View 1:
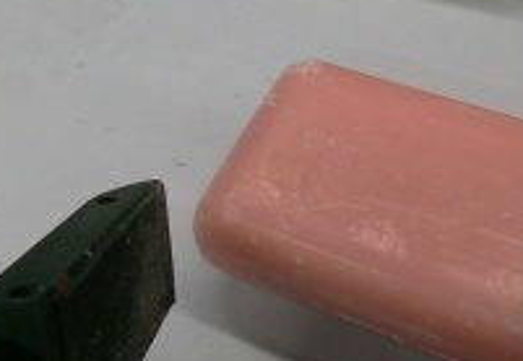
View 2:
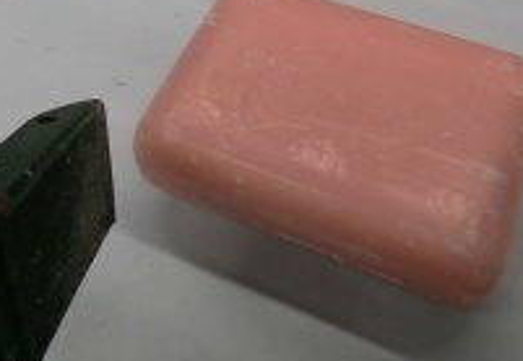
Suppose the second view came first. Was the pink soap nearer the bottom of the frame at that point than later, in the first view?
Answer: no
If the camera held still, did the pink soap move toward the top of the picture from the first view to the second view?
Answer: yes
